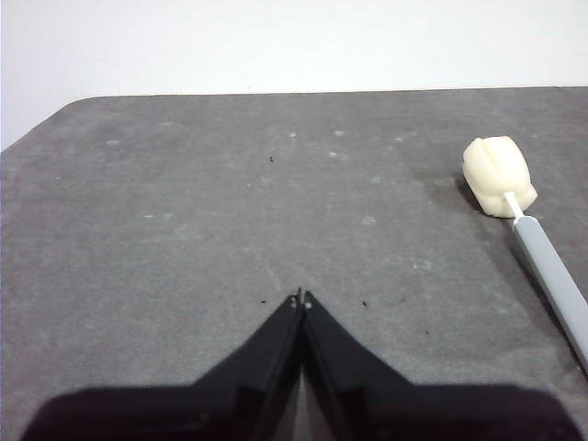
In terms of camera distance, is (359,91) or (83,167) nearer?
(83,167)

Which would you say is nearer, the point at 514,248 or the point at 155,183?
the point at 514,248

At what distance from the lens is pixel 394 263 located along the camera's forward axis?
13.09 inches

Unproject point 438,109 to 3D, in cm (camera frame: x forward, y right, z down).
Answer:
(65.0, 21.4, -17.3)

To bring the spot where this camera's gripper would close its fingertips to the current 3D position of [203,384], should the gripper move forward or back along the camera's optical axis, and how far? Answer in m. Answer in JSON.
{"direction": "back", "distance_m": 0.056}

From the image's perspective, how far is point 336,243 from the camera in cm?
35.7

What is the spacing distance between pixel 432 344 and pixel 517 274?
10.8 cm

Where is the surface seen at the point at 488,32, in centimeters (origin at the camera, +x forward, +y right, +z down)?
(69.0, 30.8, -31.0)

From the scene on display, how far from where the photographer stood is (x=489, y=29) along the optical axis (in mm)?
687

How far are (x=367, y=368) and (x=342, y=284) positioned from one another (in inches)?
8.98

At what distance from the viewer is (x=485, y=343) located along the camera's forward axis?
0.26 meters

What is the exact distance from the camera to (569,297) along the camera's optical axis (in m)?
0.28

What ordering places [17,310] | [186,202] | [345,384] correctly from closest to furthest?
1. [345,384]
2. [17,310]
3. [186,202]

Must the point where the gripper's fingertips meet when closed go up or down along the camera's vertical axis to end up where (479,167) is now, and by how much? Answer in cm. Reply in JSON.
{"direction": "up", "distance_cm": 7.7}

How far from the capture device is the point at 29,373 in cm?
25.1

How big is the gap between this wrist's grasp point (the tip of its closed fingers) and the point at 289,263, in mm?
202

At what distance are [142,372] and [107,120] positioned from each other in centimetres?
49.7

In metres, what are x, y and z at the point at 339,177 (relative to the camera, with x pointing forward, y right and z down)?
(0.461, 0.043, -0.048)

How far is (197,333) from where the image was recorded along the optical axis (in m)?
0.27

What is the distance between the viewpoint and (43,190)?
449 mm

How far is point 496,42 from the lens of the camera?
2.292 ft

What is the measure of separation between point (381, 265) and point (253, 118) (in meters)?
0.38

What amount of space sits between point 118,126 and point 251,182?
0.28m

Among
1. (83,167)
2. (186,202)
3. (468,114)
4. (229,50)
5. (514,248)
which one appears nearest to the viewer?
(514,248)

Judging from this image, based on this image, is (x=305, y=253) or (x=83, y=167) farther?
(x=83, y=167)

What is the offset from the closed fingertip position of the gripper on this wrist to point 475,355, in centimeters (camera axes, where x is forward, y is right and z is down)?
(12.2, 10.6, 5.4)

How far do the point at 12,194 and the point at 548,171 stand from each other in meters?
0.58
